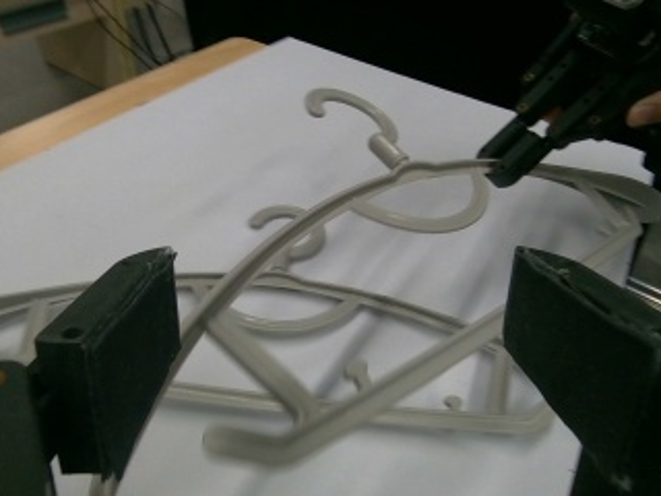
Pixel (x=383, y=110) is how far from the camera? 524mm
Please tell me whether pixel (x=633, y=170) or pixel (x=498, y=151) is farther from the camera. Pixel (x=633, y=170)
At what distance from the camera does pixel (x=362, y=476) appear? 241mm
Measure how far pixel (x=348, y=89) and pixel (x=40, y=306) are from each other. 418mm
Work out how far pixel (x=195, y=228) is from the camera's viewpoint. 361mm
